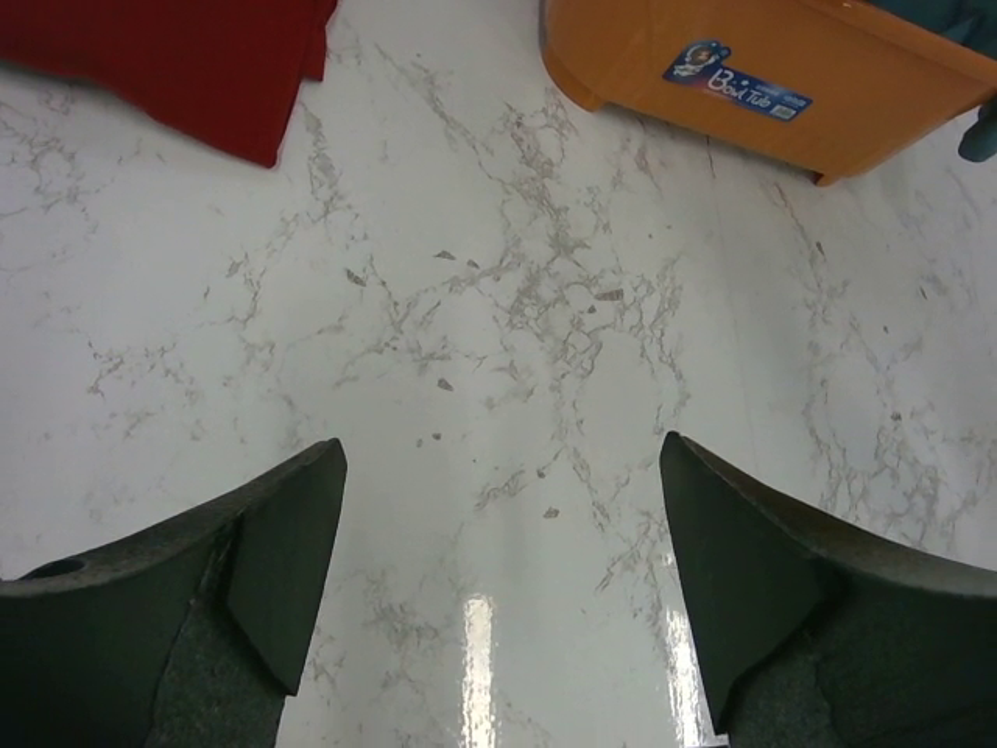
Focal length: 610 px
Quick one: left or right to back the gripper off from the orange basket at (826, 86)?
Answer: left
Holding the gripper in place, would the dark red cloth at (215, 69) need a rightward shift to come in line with it? Reply YES or NO.
Answer: YES
